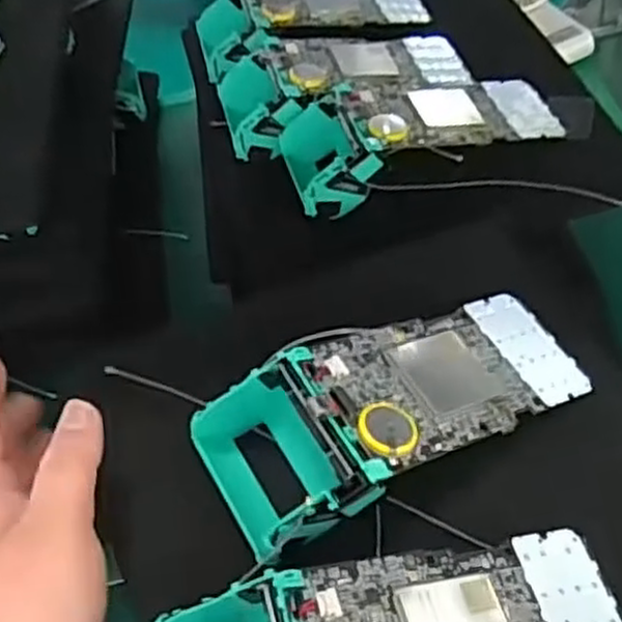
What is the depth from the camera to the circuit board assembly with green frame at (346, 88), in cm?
53.4
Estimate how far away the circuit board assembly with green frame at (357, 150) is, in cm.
49.6
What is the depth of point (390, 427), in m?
0.315
